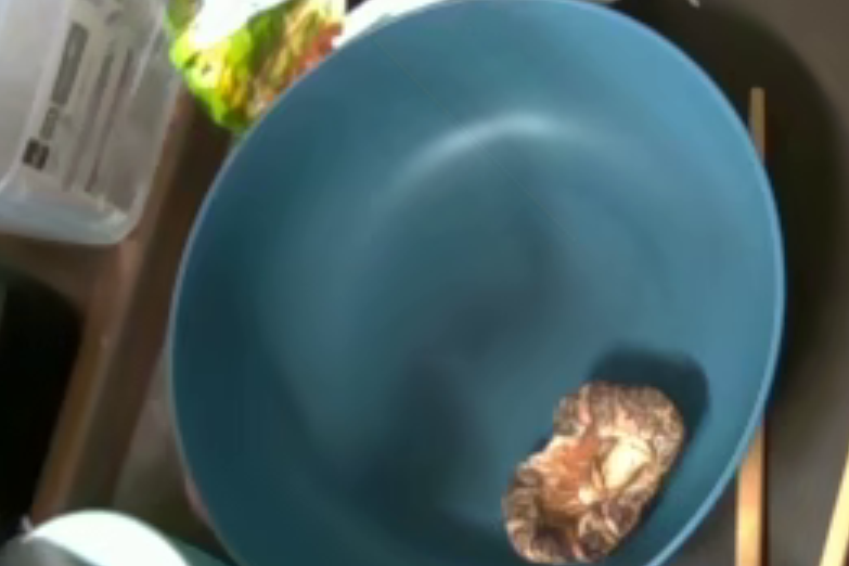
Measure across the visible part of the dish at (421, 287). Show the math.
Real size ≈ 20.0 cm
Opposite edges: (186, 471), (765, 181)
Size in the image = √((765 − 186)² + (471 − 181)²) = 648 px
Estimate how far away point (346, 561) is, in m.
0.340
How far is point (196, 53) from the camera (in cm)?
36.9
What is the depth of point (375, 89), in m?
0.352
